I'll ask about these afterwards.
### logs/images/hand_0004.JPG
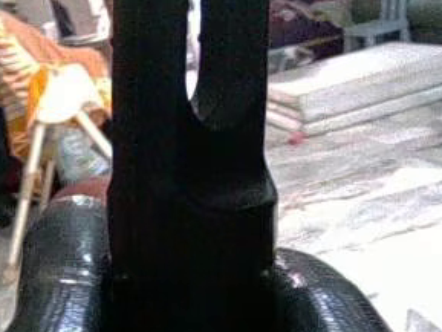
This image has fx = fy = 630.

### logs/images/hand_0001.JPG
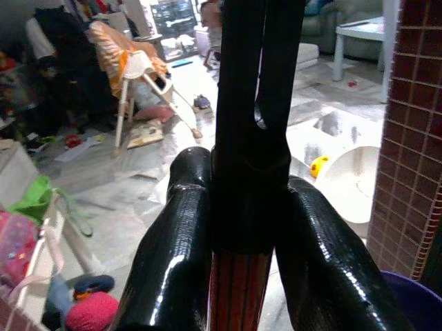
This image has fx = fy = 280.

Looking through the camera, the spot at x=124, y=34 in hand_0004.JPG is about 3 inches away.
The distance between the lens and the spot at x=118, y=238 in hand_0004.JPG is 3 inches.
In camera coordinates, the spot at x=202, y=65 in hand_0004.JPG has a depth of 3 inches.
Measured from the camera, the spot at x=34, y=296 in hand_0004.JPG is 3 inches away.
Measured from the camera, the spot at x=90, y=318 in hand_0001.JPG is 36 inches away.
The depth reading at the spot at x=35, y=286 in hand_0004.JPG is 3 inches.
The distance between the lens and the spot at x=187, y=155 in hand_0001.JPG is 4 inches.
